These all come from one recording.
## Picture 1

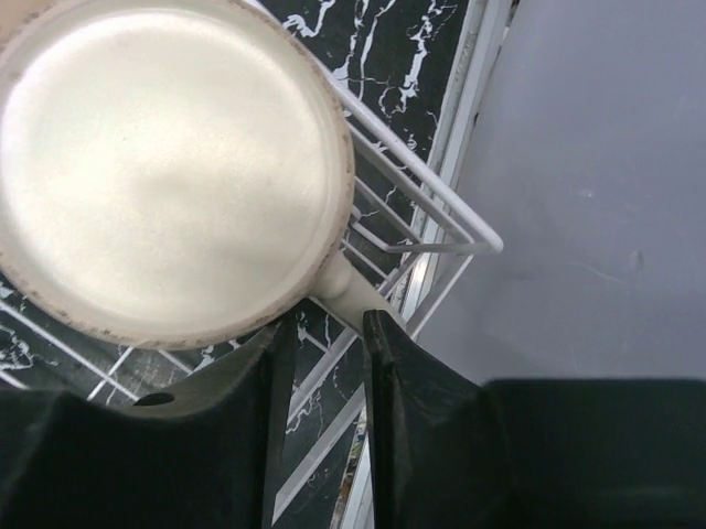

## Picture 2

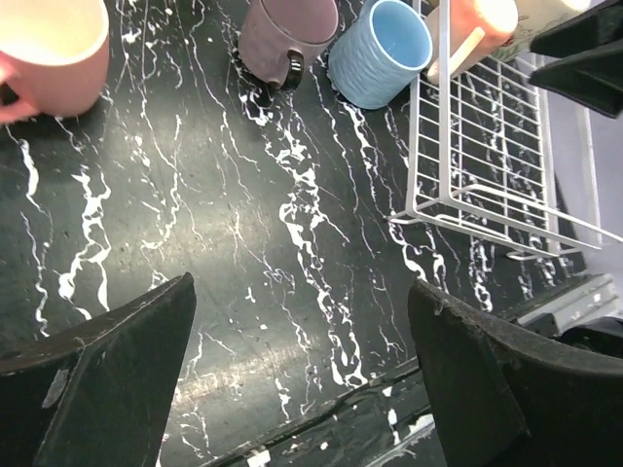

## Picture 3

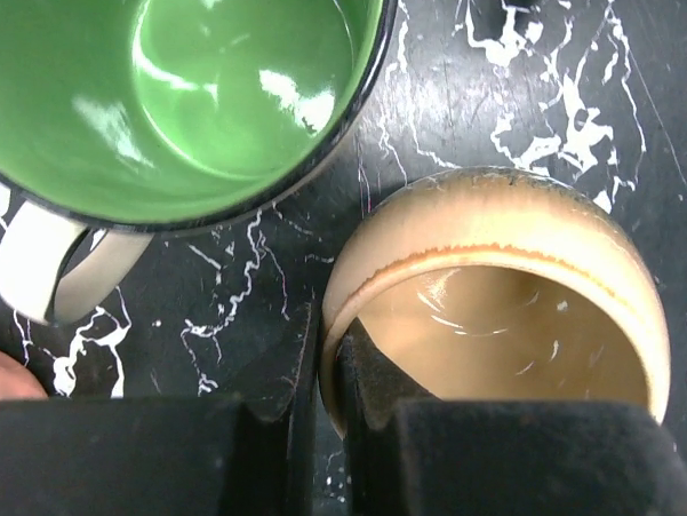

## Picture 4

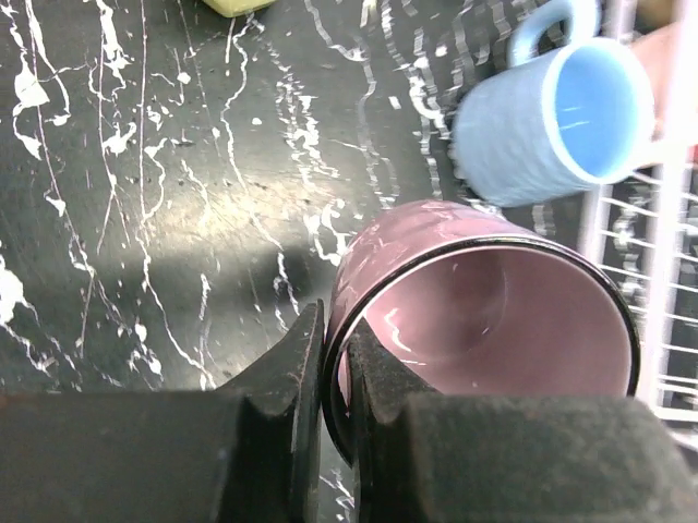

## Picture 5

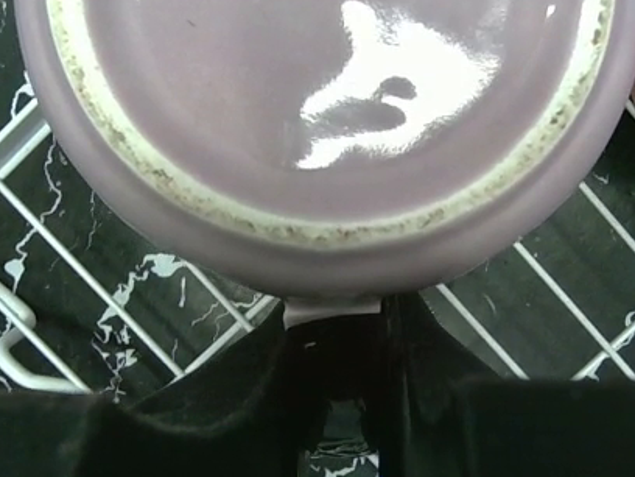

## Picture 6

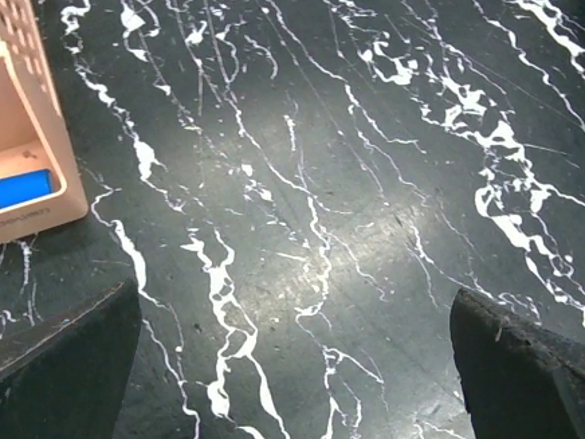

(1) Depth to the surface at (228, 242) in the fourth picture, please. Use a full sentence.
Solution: The camera depth at the surface at (228, 242) in the fourth picture is 26.7 centimeters.
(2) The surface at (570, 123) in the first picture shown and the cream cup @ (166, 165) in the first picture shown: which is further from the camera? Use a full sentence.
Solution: In terms of distance to the camera, between the surface at (570, 123) in the first picture shown and the cream cup @ (166, 165) in the first picture shown the larger belongs to the surface at (570, 123) in the first picture shown.
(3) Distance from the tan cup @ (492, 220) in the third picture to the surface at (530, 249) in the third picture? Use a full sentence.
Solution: distance from the surface at (530, 249) in the third picture to the tan cup @ (492, 220) in the third picture is roughly 1.2 centimeters
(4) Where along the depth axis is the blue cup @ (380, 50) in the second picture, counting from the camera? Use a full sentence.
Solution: The blue cup @ (380, 50) in the second picture is at a depth of 41.2 centimeters.
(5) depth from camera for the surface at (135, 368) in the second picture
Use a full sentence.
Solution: The distance between the lens and the surface at (135, 368) in the second picture is 9.8 centimeters.
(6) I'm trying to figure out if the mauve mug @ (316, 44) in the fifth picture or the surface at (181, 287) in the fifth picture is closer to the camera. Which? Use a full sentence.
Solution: Comparing the mauve mug @ (316, 44) in the fifth picture and the surface at (181, 287) in the fifth picture, the smaller distance from the camera belongs to the mauve mug @ (316, 44) in the fifth picture.
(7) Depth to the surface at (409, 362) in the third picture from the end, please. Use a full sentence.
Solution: The surface at (409, 362) in the third picture from the end sits 19.0 centimeters from the camera.
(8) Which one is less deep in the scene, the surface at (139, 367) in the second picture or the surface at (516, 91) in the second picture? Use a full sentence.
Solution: In the comparison between the surface at (139, 367) in the second picture and the surface at (516, 91) in the second picture, the closer to the camera is the surface at (139, 367) in the second picture.
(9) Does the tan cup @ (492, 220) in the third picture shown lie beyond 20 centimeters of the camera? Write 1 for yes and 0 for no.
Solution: 0
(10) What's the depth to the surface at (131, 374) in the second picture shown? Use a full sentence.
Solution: The surface at (131, 374) in the second picture shown lies at roughly 9.6 centimeters from the camera.
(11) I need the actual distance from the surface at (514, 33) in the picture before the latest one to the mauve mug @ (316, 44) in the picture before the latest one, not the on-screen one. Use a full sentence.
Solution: The direct distance between the surface at (514, 33) in the picture before the latest one and the mauve mug @ (316, 44) in the picture before the latest one works out to 2.7 centimeters.
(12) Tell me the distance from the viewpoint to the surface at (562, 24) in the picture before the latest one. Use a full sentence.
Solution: Relative to the camera, the surface at (562, 24) in the picture before the latest one sits at a depth of 7.7 centimeters.
